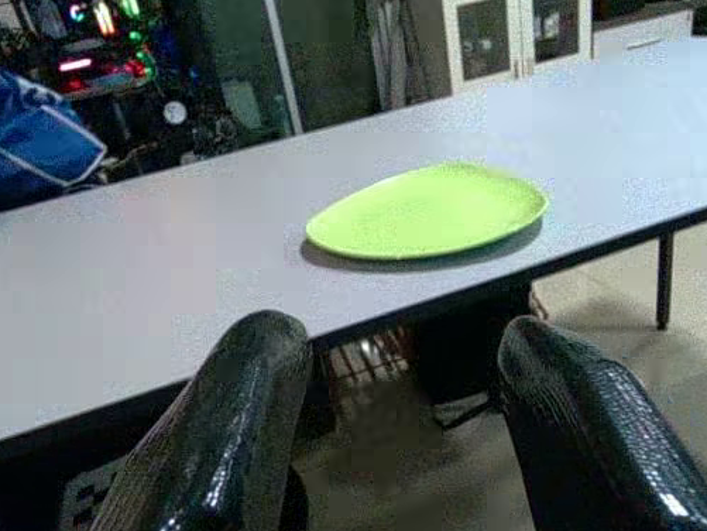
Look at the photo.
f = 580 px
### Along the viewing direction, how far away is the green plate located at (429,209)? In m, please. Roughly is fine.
0.54

